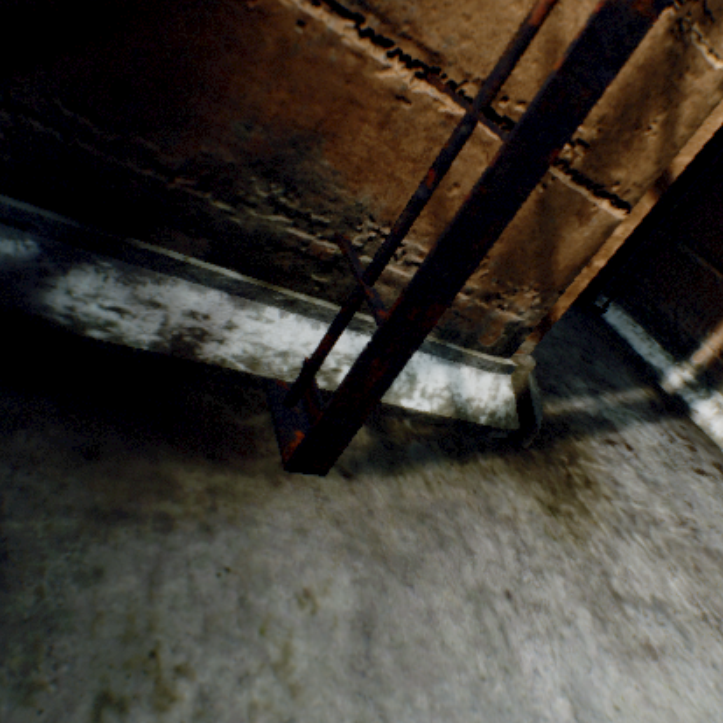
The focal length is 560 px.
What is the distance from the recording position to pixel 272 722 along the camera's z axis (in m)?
0.64

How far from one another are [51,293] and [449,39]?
0.70 meters

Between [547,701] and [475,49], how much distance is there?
1.01 m

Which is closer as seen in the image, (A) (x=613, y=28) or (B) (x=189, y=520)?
(A) (x=613, y=28)

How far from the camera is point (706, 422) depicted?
2540 mm

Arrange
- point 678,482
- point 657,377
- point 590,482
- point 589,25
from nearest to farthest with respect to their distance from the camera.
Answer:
point 589,25, point 590,482, point 678,482, point 657,377

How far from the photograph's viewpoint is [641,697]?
951 millimetres

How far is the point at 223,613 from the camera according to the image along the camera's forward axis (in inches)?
27.9

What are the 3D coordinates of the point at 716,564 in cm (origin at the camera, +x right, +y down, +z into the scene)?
(101, 58, 151)

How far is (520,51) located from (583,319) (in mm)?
2537

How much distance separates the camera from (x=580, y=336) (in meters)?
2.66

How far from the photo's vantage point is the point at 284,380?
1.07 meters

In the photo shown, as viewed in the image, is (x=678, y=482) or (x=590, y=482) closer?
(x=590, y=482)

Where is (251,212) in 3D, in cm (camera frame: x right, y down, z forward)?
(-18, -25, 94)

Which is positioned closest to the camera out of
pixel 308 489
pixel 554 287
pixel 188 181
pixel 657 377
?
pixel 188 181

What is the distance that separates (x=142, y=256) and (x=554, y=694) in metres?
0.94

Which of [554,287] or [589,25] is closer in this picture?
[589,25]

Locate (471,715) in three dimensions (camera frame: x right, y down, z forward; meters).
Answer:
(0.15, 0.48, 0.77)

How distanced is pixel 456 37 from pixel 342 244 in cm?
37

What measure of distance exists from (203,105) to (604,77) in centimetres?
54

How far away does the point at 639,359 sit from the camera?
2898mm

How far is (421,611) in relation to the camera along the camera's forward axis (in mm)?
859

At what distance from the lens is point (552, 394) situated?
1851mm
